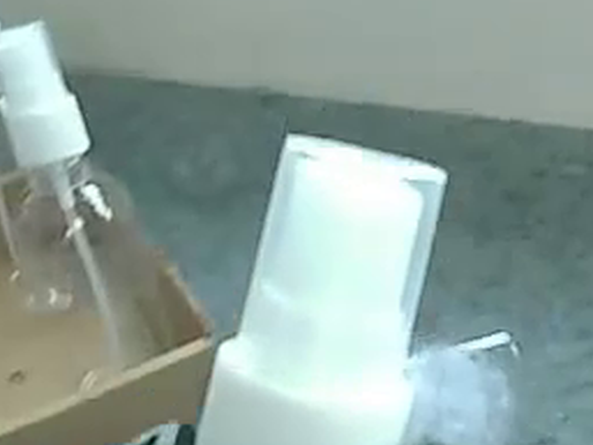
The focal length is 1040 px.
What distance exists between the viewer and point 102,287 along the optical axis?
1.118 ft

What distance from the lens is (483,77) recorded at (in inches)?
20.31

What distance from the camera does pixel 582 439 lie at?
1.143 ft

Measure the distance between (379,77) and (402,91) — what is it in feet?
0.05

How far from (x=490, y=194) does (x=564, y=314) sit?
86mm

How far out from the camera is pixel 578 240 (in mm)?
435

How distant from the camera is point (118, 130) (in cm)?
55.0

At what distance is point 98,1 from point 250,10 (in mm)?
93

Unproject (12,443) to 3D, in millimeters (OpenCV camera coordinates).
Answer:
(-88, 69, 323)

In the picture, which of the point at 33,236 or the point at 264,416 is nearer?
the point at 264,416

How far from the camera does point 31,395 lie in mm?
390

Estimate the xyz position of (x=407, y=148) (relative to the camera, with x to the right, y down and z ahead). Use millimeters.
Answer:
(54, -36, 507)

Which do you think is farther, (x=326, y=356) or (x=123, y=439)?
(x=123, y=439)

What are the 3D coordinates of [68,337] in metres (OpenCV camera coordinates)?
(-0.091, 0.046, 0.416)

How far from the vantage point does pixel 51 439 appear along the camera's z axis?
33.0cm

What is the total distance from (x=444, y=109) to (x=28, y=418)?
0.29m

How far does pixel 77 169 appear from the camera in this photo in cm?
32.3

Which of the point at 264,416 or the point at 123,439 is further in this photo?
the point at 123,439

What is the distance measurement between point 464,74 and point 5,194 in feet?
0.78

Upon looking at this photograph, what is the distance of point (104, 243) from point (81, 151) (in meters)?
0.03

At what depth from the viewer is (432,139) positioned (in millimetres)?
513
